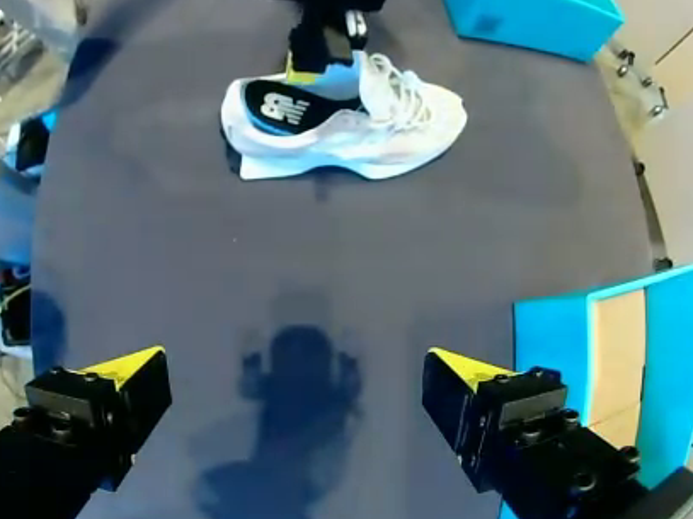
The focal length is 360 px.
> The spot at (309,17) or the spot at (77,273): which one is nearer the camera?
spot at (309,17)
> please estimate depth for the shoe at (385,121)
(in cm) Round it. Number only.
34
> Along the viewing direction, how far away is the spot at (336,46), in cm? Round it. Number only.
20
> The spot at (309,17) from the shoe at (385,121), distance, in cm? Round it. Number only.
16
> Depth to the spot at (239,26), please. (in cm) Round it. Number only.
43
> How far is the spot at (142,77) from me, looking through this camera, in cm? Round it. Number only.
41
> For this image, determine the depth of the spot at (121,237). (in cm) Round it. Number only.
38
